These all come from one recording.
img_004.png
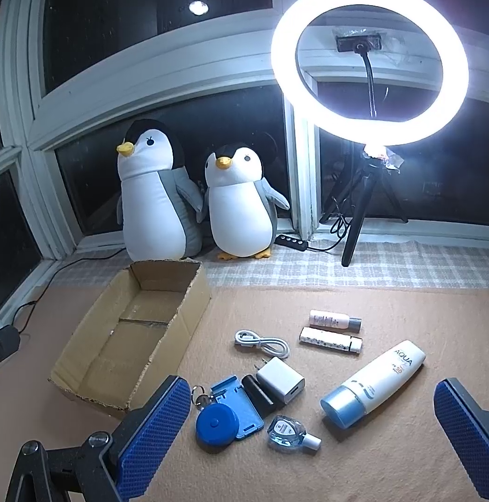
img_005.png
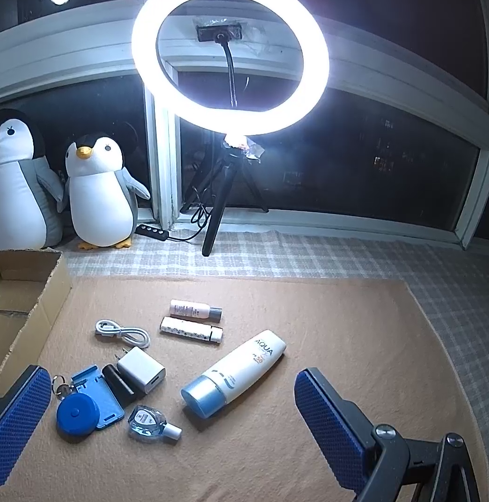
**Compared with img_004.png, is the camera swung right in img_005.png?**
yes

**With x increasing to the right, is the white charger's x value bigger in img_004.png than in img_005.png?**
yes

